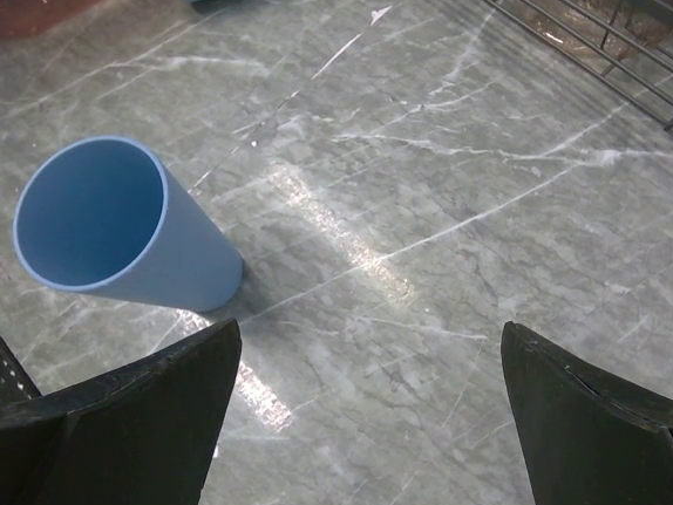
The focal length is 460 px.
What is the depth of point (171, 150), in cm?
39.5
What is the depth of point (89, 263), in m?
0.28
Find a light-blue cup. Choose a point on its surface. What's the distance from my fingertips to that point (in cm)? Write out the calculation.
Where the fingertips would meet: pixel (367, 333), depth ≈ 14.9 cm
Light-blue cup: pixel (108, 226), depth ≈ 29.3 cm
Forward = object depth - fingertip depth = 29.3 - 14.9 = 14.4 cm
Right of the fingertips ≈ -17.1 cm
Down from the fingertips ≈ -5.0 cm
Distance = √(forward² + right² + down²) = √(14.4² + (-17.1)² + (-5.0)²) = 22.9 cm
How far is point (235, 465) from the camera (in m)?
0.32
